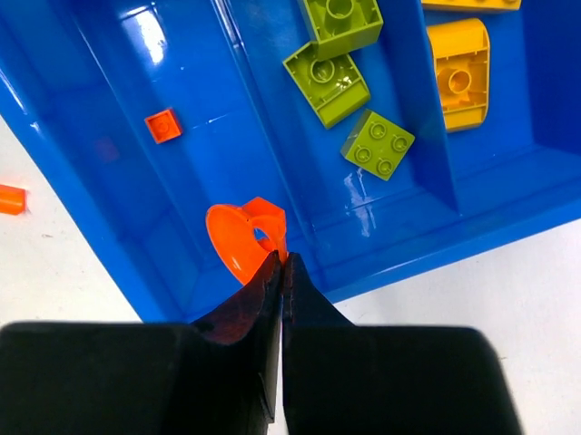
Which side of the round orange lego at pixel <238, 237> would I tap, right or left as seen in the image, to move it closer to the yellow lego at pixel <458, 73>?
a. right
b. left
b.
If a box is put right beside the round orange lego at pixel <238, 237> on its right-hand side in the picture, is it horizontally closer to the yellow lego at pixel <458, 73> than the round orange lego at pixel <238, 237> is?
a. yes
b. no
a.
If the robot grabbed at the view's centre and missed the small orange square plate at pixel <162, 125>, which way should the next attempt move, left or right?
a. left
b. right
a.
